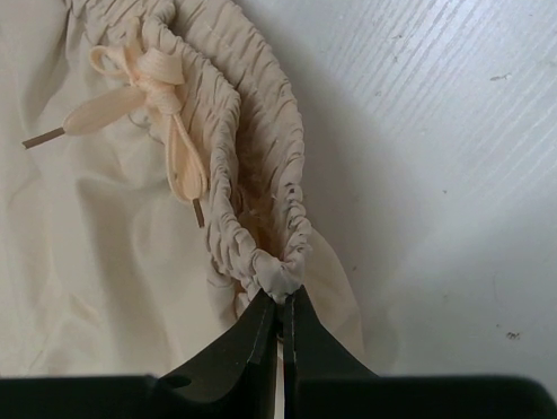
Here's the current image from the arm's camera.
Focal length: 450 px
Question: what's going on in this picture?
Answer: a dark gripper is pinching the gathered waistband of a cream-colored garment with a tied drawstring, lying on a pale surface.

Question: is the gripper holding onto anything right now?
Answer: yes, it's pinching the gathered edge of some fabric.

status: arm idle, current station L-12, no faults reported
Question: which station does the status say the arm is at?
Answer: station L-12

Question: Of the surface at (456, 156) and the tied drawstring located at (151, 88), which sits deeper in the scene?
Answer: tied drawstring located at (151, 88)

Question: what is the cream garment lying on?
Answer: it's lying on a pale, whitish-grey surface.

